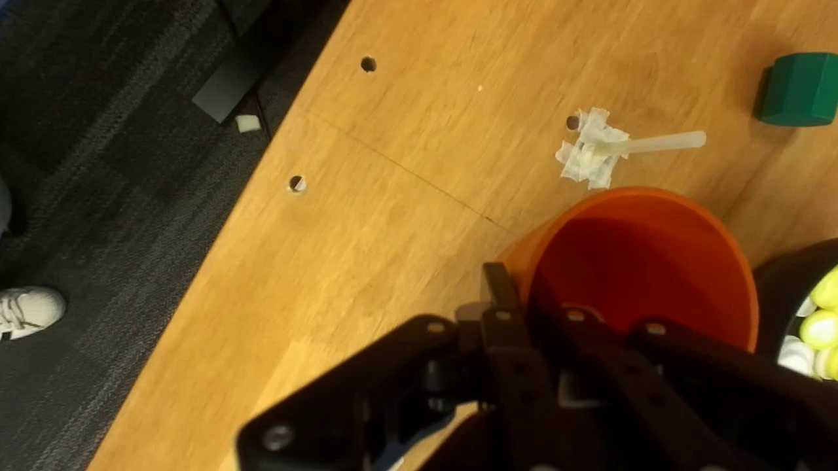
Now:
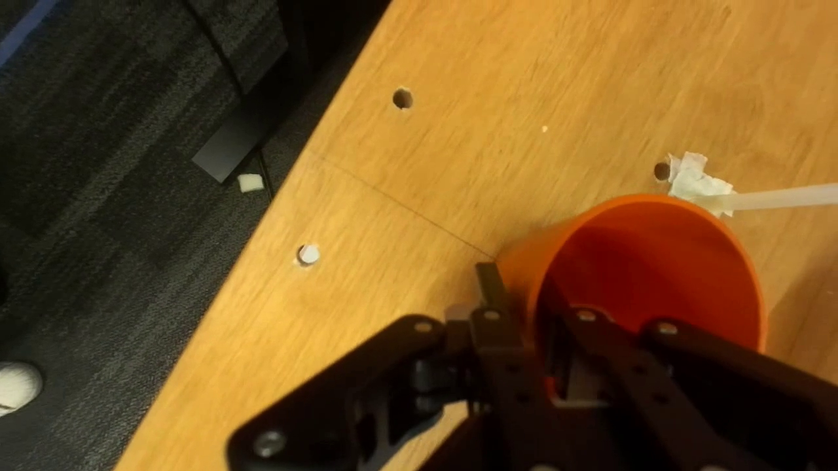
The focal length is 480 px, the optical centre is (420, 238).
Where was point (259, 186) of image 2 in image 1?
[256, 126]
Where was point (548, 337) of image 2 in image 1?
on the gripper
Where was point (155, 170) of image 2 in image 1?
[157, 110]
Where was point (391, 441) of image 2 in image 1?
on the gripper
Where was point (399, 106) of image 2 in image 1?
[366, 70]
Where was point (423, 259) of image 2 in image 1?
[384, 188]
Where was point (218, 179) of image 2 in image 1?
[218, 120]
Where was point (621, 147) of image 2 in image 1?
[540, 103]
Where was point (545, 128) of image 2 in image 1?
[480, 88]
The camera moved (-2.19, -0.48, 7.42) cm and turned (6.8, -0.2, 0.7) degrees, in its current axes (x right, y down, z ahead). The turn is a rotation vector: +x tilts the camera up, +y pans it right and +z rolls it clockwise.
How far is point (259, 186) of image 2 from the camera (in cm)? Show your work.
Same point in image 1: (256, 126)
Lens distortion: small
Without the rotation = (256, 126) rotated by (-6.8, 0.2, -0.7) degrees = (260, 187)
Shift in x = 260 − 259 = 1 px, too small to triangulate
Depth ≈ 89.7 cm
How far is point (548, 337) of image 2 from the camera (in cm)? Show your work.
Same point in image 1: it moves with the camera, so can't triangulate
Depth ≈ 13.9 cm
